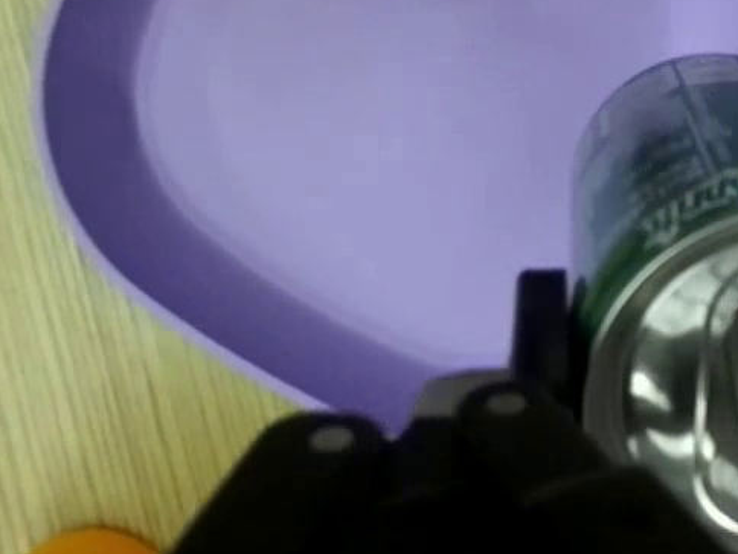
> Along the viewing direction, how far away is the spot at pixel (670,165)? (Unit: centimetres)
15.1 cm
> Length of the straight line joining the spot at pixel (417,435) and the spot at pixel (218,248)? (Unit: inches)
8.4 in
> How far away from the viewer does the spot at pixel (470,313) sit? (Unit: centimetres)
32.3 cm
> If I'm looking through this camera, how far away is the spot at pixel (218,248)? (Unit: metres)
0.333 m
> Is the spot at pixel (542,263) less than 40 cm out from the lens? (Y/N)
Y
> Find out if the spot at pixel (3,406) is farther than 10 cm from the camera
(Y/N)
Y
